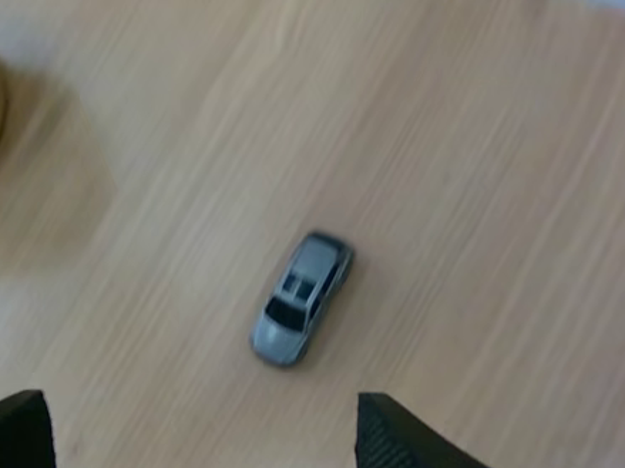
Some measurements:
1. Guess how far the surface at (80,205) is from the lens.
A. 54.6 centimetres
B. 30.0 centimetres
B.
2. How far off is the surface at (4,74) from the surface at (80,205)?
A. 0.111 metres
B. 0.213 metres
A.
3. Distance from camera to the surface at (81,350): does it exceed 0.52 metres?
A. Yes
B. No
B.
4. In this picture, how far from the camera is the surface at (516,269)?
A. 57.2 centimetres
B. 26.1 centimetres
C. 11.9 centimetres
B.
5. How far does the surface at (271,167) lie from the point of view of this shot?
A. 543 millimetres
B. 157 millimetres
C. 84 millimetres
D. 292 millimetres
D.
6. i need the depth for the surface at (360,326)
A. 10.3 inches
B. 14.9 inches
A.
